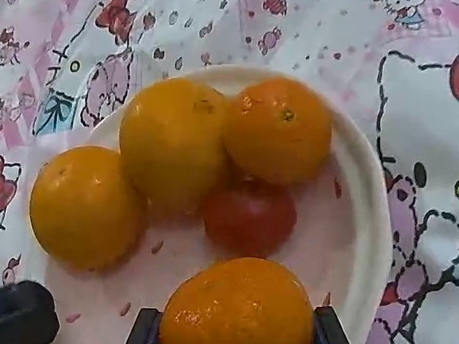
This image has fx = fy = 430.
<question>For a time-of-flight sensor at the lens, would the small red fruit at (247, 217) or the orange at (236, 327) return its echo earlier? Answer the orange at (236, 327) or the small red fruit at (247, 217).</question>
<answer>the orange</answer>
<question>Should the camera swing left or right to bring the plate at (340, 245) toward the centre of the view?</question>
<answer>right</answer>
